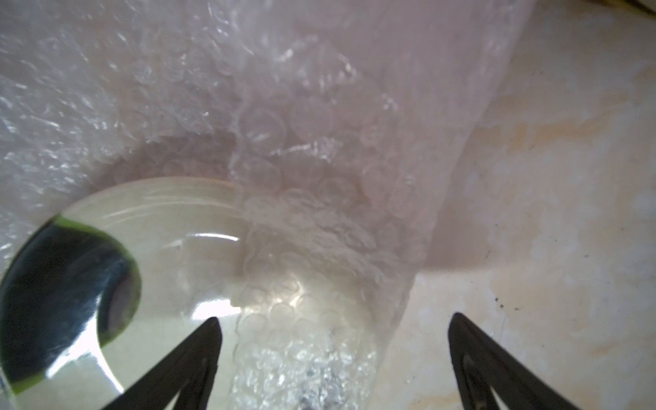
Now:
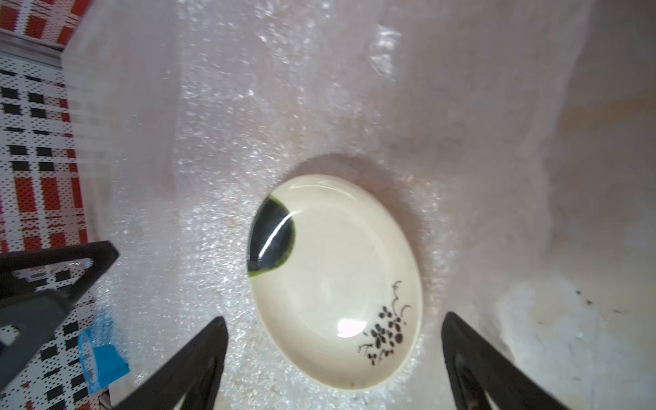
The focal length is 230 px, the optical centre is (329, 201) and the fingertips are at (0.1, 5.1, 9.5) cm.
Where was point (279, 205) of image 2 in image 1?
[95, 235]
